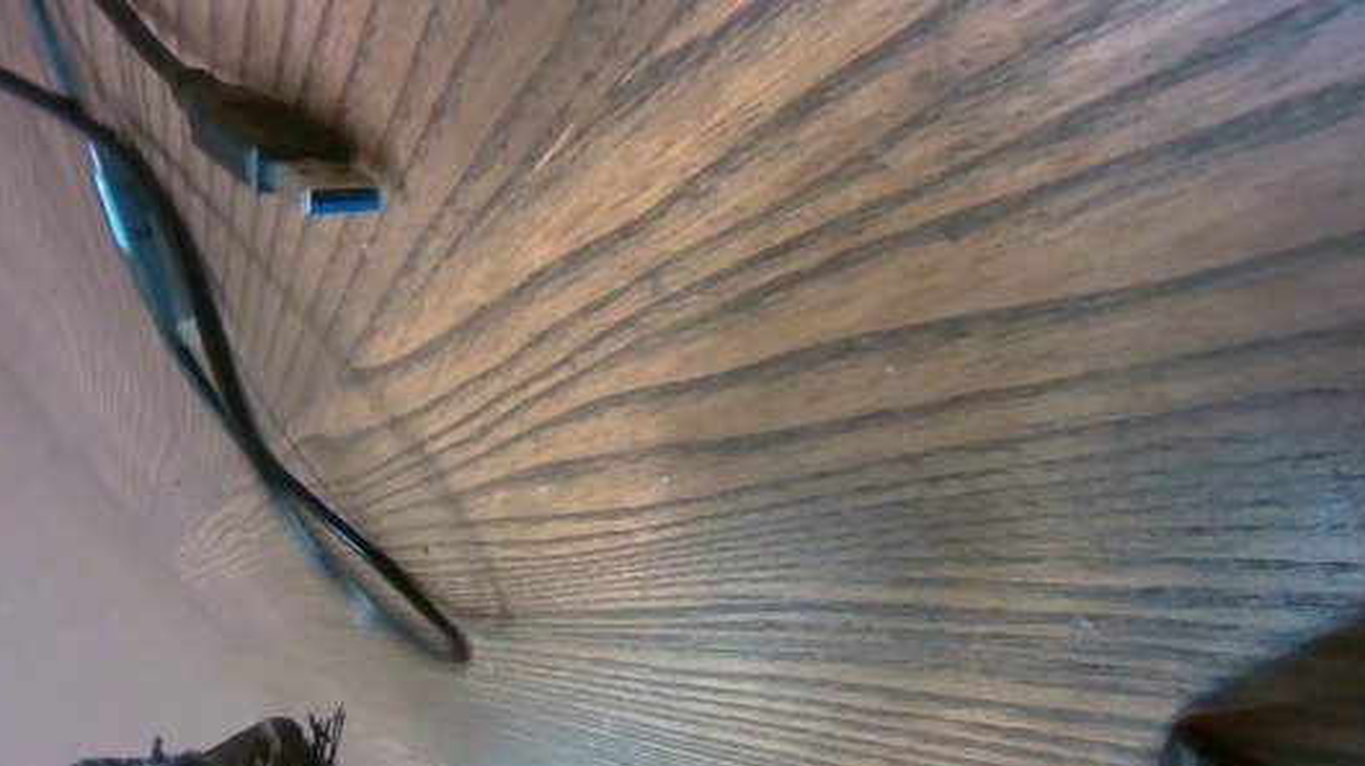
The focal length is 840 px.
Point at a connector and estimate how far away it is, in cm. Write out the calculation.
Position in the image: (285, 153)
Endpoints: (259, 189), (295, 109)
Size in pixels = √((295 - 259)² + (189 - 109)²) = 88 px
Physical size ≈ 1.6 cm
Depth = focal length × physical size / size in pixels = 840 × 1.6 / 88 = 15.3 cm
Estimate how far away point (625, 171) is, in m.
0.102
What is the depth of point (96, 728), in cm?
73.3
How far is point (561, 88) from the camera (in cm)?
10.1
